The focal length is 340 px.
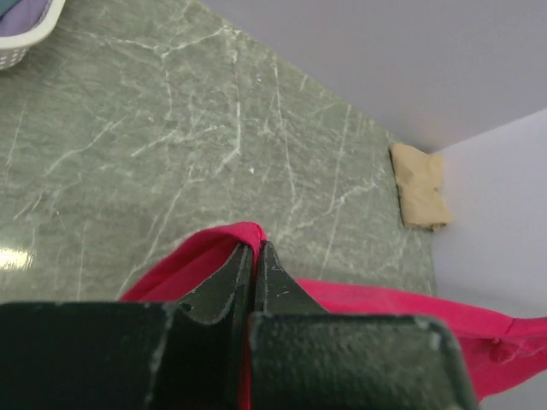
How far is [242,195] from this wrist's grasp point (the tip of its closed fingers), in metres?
0.393

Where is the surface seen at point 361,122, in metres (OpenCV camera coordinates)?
(0.223, -0.213, 0.838)

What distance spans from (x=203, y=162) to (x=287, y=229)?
0.183 m

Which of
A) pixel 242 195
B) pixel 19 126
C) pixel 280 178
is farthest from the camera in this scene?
pixel 280 178

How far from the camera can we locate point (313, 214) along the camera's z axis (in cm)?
63.5

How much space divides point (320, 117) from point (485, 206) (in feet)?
1.644

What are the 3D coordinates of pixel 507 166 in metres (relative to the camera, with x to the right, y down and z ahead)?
(0.597, -0.104, 0.840)

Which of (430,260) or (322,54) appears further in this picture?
(430,260)

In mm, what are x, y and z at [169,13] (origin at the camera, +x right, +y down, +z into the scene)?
(-168, -318, 542)

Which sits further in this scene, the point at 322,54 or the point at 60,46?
the point at 322,54

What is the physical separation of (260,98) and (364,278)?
41.2 centimetres

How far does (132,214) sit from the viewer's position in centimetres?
42.0

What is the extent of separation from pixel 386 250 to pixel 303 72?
44.2cm

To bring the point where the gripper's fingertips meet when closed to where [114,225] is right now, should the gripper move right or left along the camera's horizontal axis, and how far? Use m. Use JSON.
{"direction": "left", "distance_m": 0.185}

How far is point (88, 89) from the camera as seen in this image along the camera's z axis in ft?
1.395

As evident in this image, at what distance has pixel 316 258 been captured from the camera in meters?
0.609

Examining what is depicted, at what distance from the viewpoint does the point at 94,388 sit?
0.029 m

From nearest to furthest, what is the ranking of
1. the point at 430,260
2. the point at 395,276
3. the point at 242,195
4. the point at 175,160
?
the point at 175,160
the point at 242,195
the point at 395,276
the point at 430,260

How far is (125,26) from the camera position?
484mm

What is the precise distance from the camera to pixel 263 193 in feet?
1.866

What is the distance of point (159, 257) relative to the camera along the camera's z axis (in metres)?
0.426

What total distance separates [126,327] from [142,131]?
0.471 metres

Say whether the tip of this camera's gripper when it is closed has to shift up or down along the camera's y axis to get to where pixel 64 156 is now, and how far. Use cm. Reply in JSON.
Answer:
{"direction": "up", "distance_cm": 7.7}

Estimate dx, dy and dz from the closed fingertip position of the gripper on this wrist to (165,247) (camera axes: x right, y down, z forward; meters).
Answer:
(-0.133, 0.035, 0.286)

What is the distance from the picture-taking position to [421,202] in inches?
33.30

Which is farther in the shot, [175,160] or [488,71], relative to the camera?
[488,71]

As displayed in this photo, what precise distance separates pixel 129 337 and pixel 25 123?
442mm
